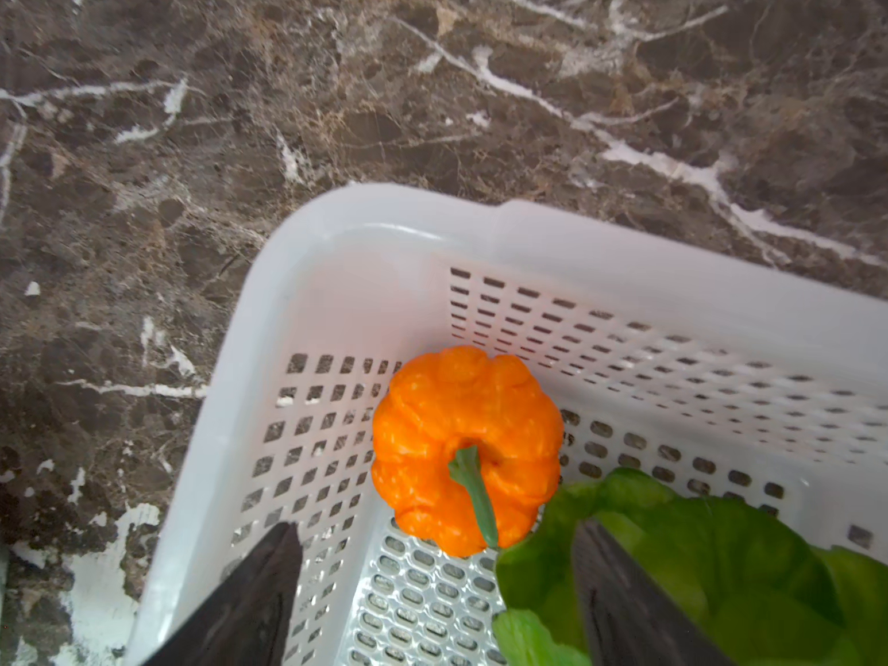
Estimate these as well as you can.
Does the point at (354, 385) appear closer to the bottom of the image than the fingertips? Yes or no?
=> no
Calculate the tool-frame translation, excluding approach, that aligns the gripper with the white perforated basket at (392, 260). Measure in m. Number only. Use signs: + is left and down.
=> [0.011, -0.051]
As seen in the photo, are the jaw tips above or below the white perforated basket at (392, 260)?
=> below
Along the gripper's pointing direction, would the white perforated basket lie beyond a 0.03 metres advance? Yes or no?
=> yes
